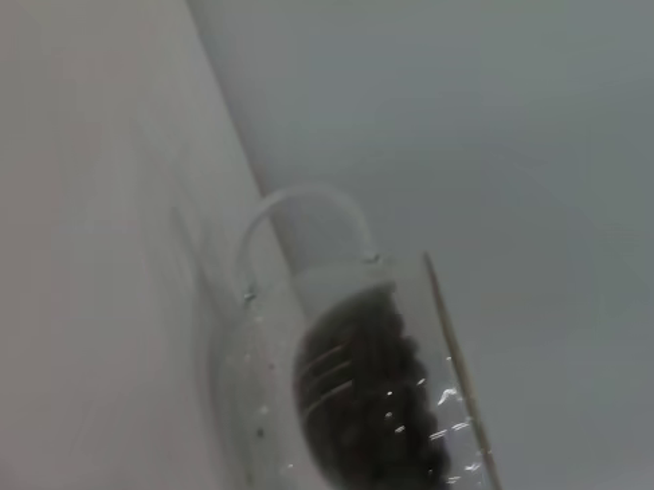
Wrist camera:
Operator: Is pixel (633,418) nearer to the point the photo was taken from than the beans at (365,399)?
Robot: Nope.
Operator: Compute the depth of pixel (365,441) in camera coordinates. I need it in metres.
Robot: 0.227 m.
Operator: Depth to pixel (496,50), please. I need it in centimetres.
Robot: 45.7 cm.
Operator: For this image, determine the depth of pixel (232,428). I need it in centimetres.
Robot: 25.4 cm.
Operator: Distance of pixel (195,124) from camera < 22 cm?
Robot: Nope.
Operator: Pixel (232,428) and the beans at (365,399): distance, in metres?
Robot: 0.050 m.
